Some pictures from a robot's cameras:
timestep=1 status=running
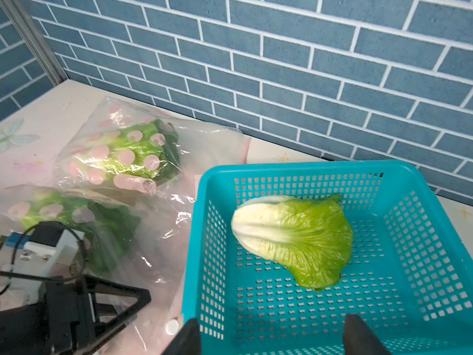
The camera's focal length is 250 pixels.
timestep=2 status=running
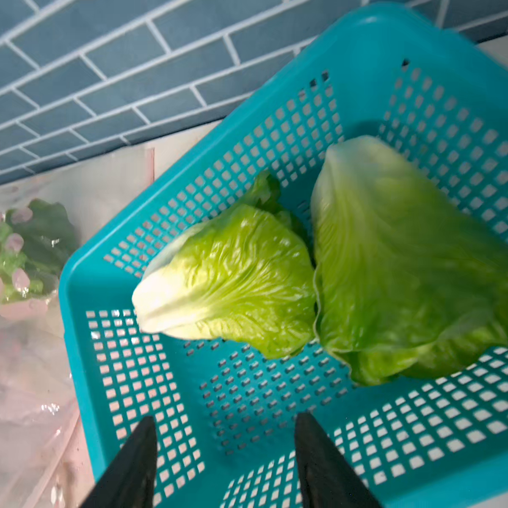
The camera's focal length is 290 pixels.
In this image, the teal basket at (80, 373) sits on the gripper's left.
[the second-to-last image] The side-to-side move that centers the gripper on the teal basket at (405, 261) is 22.2 cm to the right.
